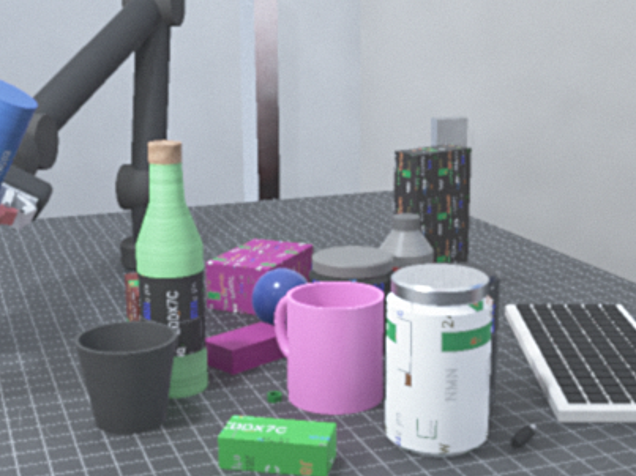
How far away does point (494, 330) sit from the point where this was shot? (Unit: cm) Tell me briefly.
Approximately 91.2 cm.
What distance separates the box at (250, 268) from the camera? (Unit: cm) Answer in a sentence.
I'd estimate 118.9 cm.
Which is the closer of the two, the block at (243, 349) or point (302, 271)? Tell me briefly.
Should be the block at (243, 349).
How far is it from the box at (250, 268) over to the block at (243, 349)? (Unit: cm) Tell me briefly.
Around 18.5 cm, point to point.
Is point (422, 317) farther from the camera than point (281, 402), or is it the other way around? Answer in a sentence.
Point (281, 402) sits farther back.
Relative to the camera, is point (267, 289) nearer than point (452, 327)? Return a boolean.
false
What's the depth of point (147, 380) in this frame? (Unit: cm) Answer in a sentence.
The camera is 86.7 cm from point (147, 380).
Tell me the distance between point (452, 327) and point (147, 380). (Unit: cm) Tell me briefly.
Just about 25.8 cm.
